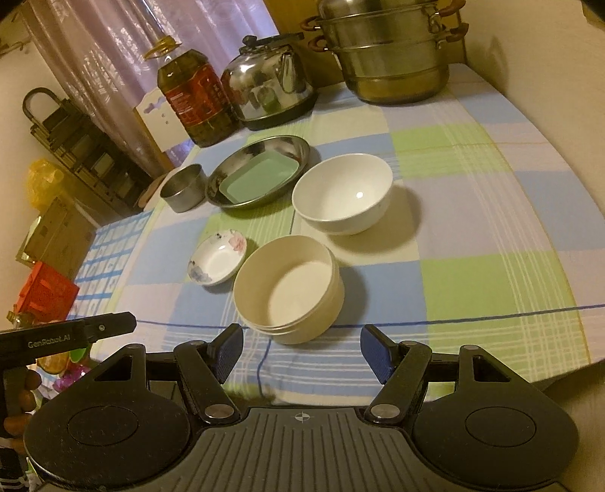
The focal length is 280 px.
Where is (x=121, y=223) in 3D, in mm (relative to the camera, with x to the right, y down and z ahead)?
(-1033, -223, 1382)

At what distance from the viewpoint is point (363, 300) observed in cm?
30.3

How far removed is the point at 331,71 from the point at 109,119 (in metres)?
1.994

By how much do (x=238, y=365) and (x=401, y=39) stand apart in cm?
61.4

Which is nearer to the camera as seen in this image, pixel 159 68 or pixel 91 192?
pixel 159 68

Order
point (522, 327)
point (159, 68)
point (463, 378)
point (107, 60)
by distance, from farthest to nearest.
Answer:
1. point (107, 60)
2. point (159, 68)
3. point (522, 327)
4. point (463, 378)

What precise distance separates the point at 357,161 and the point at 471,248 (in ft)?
0.609

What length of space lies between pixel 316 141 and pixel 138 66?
1.750m

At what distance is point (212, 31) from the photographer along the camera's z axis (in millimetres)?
1192

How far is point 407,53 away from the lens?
41.3 cm

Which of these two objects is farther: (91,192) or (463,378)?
(91,192)

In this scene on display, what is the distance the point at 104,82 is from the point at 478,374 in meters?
2.418

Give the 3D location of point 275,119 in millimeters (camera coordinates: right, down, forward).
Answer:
(-64, -360, 648)

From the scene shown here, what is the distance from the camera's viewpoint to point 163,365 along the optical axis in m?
0.079

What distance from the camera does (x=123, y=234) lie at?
1287mm

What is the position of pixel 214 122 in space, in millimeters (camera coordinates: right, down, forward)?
(-241, -389, 690)

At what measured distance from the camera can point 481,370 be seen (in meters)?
0.073

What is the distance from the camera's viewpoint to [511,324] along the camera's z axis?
0.715ft

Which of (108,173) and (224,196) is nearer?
(224,196)

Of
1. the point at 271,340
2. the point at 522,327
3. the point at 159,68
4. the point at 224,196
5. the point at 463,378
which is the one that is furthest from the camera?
the point at 159,68

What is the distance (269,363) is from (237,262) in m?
0.155

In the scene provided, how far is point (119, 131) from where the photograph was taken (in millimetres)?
1787

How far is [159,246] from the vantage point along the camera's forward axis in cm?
52.7
